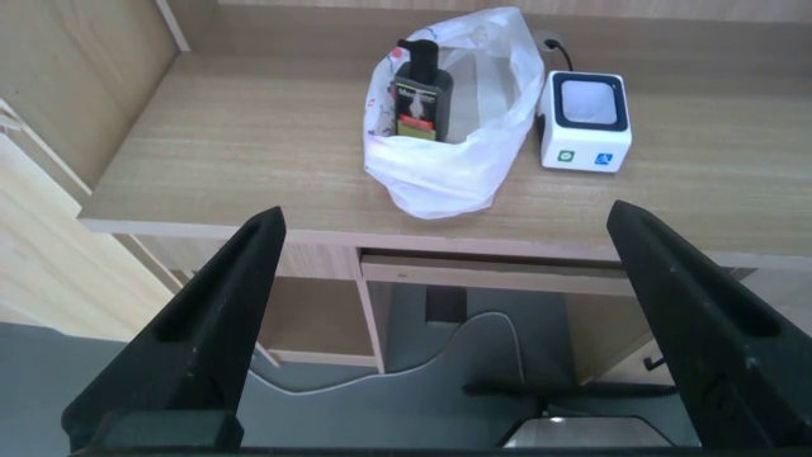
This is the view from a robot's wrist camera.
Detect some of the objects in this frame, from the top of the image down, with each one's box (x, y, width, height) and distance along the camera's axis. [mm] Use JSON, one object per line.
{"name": "white plastic bag", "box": [364, 8, 180, 212], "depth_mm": 635}
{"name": "black pump bottle", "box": [395, 39, 58, 103], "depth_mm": 473}

